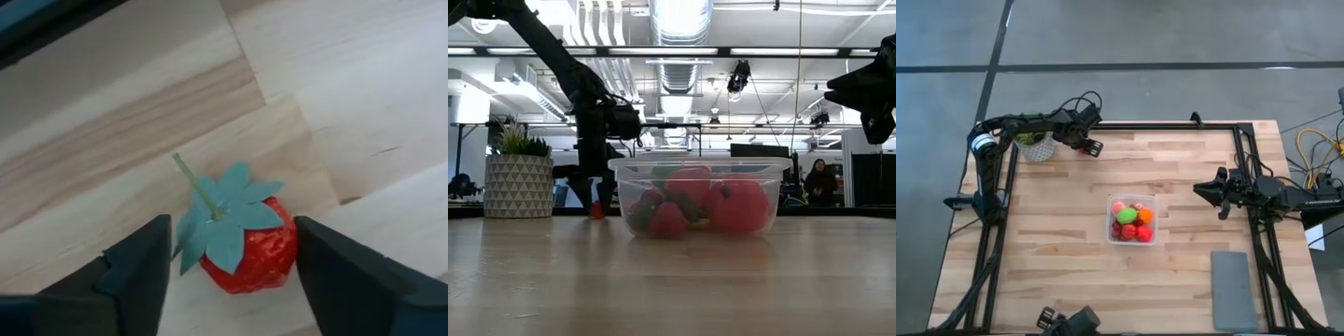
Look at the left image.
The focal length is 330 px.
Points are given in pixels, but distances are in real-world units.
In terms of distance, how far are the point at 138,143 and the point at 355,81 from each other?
0.257 feet

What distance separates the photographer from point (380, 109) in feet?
0.377

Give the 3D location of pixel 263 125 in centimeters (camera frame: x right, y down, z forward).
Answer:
(1.3, -1.5, 11.5)

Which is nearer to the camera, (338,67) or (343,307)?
(343,307)

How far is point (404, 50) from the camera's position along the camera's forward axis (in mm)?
113

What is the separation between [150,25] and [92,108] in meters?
0.035

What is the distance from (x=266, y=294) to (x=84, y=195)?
0.252 ft

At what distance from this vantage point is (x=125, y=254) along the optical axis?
7.3 centimetres

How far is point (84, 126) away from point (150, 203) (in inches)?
1.45

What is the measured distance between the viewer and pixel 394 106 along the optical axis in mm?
115

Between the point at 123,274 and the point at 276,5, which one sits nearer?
the point at 123,274

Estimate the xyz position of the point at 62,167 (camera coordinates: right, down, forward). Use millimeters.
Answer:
(-60, 0, 116)

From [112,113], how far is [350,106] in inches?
3.28

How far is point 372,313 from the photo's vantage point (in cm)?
6.6

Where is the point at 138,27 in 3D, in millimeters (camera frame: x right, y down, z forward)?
(-30, -49, 112)

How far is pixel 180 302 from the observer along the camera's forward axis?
121 mm

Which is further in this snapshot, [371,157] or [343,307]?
[371,157]

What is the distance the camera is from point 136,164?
0.381 feet

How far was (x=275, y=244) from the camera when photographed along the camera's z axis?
9.1 centimetres

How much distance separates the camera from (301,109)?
115mm

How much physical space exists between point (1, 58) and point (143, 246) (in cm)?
8.8
